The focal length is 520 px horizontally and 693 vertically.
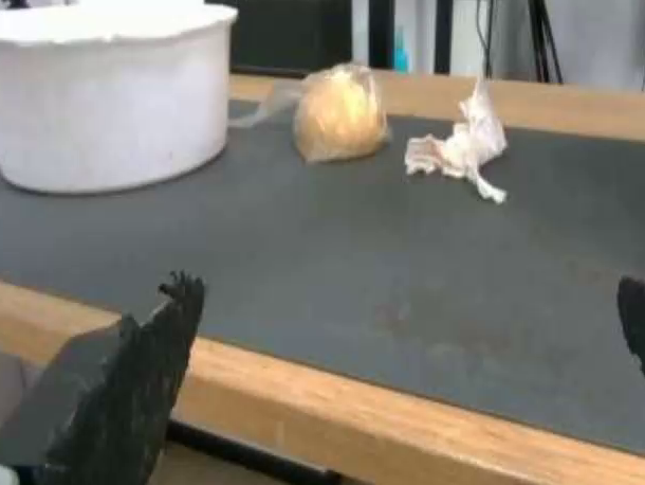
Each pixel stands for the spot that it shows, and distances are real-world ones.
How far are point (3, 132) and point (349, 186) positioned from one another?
26.9 cm

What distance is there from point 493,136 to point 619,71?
2.500 m

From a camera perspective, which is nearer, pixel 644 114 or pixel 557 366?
pixel 557 366

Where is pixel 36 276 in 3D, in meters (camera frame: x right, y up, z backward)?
(-0.182, -0.017, -0.348)

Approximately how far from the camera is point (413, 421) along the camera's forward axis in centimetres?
21.5

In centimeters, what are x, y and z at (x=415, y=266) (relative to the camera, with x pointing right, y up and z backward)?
(5.8, -1.1, -31.7)

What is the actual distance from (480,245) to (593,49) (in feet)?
8.680

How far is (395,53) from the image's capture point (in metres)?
1.096

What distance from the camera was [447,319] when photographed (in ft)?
0.883

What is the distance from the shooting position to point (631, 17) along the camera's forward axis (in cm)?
240.9

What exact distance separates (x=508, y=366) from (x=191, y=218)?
253 mm

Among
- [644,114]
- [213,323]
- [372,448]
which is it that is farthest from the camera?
[644,114]

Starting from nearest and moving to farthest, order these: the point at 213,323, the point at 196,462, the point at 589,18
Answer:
1. the point at 213,323
2. the point at 196,462
3. the point at 589,18

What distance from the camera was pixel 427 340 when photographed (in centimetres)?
25.5

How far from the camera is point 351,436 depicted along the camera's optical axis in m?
0.219

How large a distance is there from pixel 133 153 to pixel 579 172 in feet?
1.215

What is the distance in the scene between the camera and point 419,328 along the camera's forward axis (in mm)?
264

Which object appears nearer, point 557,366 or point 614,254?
point 557,366

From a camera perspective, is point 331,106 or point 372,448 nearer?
point 372,448

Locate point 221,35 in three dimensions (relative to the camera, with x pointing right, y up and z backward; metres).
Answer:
(-0.083, 0.129, -0.448)

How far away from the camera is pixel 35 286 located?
0.339 m

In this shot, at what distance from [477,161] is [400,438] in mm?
275

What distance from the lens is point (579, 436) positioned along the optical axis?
0.650 feet
